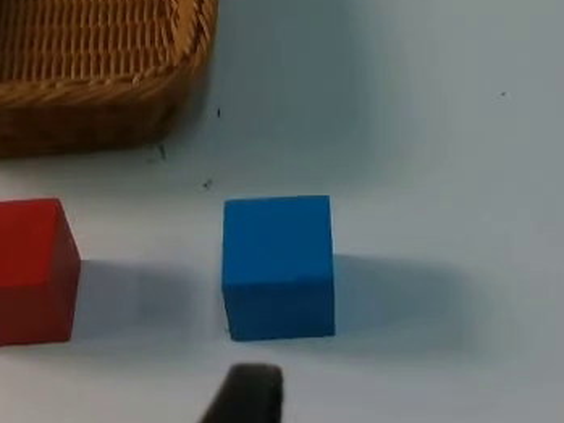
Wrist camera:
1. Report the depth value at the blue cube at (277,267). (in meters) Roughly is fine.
0.44m
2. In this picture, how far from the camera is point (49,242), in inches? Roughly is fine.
18in
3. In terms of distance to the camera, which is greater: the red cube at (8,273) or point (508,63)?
point (508,63)
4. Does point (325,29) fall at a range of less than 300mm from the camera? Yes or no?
no
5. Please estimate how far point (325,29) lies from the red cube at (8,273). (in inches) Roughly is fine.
10in
